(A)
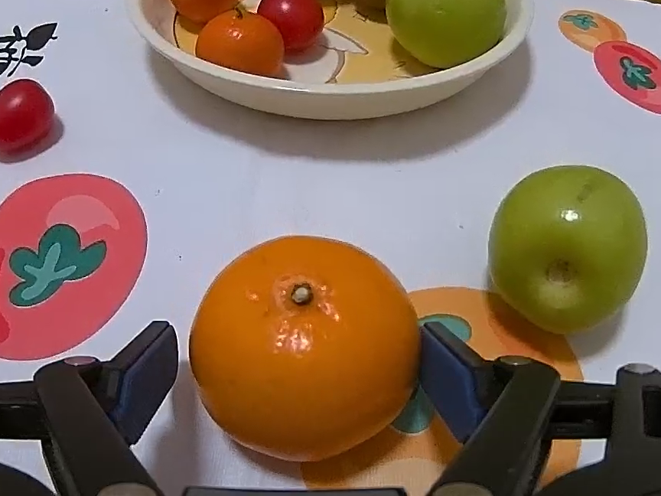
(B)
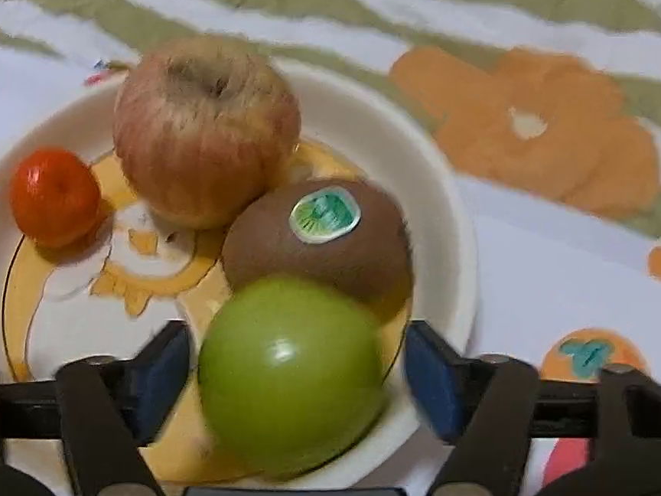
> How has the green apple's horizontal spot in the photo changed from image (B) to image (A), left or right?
right
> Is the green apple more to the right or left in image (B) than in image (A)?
left
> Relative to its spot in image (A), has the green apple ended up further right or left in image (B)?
left
